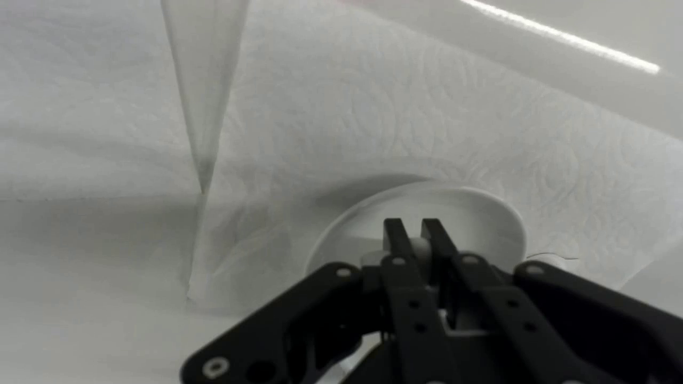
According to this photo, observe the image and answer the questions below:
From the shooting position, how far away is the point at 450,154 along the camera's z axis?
7.31 inches

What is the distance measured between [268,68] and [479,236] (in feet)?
0.459

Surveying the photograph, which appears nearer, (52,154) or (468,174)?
(52,154)

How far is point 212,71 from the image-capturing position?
0.150m

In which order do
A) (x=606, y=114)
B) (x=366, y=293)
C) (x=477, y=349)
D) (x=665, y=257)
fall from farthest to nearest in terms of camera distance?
(x=665, y=257) → (x=606, y=114) → (x=366, y=293) → (x=477, y=349)

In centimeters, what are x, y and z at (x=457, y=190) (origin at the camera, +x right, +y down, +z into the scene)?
(5.5, -0.2, 18.9)

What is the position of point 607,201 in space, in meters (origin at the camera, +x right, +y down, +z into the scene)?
(0.147, 0.004, 0.217)

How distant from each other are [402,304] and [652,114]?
169mm

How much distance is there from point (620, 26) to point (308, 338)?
0.168m

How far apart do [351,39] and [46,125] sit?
0.409ft

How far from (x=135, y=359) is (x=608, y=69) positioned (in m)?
0.317

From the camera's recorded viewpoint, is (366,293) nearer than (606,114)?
Yes

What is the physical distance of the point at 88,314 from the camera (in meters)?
0.229

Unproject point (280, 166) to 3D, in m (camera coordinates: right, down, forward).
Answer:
(-0.029, -0.013, 0.179)

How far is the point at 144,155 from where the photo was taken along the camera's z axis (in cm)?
16.9

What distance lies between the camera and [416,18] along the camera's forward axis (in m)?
0.146

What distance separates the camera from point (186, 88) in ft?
0.502

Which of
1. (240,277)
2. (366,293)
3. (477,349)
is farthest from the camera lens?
(240,277)

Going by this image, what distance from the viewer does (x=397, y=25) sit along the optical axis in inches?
5.79

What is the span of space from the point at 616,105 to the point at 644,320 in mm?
119

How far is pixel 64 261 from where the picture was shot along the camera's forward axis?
202 mm

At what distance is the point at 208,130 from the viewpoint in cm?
16.5
